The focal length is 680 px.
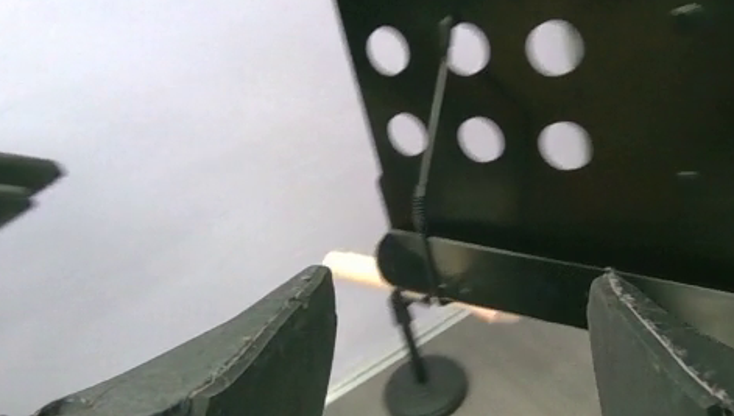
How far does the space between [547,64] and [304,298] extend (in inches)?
7.04

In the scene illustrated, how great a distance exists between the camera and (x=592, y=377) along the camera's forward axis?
80.4 cm

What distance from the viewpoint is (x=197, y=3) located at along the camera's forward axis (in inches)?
30.08

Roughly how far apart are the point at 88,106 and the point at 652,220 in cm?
64.8

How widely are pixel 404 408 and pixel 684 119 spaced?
2.231ft

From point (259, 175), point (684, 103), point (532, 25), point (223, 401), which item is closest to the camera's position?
point (223, 401)

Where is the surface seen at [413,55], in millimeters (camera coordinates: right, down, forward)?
(22, -70, 308)

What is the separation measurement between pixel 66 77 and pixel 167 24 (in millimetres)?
114

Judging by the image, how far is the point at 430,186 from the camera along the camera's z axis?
1.116 feet

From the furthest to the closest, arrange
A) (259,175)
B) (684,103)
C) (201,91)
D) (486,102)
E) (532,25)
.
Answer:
1. (259,175)
2. (201,91)
3. (486,102)
4. (532,25)
5. (684,103)

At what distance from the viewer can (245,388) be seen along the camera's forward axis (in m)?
0.095

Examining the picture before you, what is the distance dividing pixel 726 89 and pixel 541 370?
2.222 ft

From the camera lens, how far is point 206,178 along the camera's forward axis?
837mm

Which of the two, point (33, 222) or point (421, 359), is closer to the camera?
point (33, 222)

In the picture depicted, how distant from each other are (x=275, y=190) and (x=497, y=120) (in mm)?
608

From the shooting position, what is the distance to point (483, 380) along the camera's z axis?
2.830 ft

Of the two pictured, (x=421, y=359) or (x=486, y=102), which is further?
(x=421, y=359)

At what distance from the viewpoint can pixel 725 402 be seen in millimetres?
70

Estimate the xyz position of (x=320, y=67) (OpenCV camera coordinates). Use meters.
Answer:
(-0.053, -0.172, 0.847)

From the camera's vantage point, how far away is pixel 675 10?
0.221 metres

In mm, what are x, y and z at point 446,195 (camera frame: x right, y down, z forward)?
(41, -6, 337)

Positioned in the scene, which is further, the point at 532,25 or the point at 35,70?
the point at 35,70

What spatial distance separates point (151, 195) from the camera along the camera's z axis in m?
0.817
